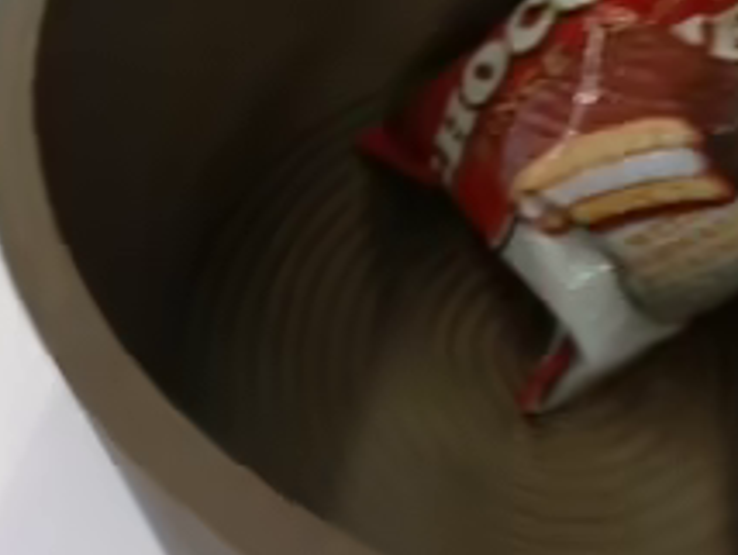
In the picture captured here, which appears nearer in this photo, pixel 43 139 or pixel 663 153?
pixel 43 139

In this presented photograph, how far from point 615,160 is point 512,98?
2.4cm

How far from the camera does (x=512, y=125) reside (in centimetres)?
19.0

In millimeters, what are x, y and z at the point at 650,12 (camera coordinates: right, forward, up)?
(48, 182, 46)

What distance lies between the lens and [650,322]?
19.5 centimetres

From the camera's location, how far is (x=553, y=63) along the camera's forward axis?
0.606ft

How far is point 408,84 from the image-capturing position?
0.730ft

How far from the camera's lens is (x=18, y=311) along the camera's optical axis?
0.352 meters

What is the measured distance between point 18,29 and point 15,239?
0.099 ft

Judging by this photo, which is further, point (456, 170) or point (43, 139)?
point (456, 170)

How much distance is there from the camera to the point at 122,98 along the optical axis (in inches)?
6.37

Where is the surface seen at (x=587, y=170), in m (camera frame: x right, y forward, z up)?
(0.038, 0.180, 0.018)

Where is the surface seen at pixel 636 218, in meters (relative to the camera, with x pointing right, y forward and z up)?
(0.046, 0.179, 0.010)

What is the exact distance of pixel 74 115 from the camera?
0.145 metres

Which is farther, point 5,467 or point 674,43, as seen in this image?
point 5,467

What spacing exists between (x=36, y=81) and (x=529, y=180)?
0.088m

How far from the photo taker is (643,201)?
17.7 centimetres

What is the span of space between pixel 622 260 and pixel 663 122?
2.6 cm

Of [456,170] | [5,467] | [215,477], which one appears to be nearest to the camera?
[215,477]

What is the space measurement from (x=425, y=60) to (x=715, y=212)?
7.4 centimetres

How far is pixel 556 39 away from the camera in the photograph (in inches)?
7.27

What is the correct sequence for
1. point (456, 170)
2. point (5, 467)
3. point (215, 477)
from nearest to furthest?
point (215, 477) < point (456, 170) < point (5, 467)

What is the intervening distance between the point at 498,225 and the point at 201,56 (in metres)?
0.060
